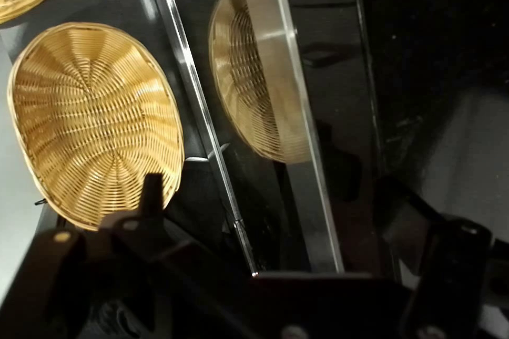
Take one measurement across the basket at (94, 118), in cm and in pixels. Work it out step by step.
True size: about 16.2 cm
Opposite edges: (21, 146), (173, 95)
Apparent size = sqrt((173 - 21)^2 + (146 - 95)^2) = 160 px
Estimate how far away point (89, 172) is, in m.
0.458
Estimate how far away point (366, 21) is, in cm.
14.4
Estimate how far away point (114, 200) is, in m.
0.461
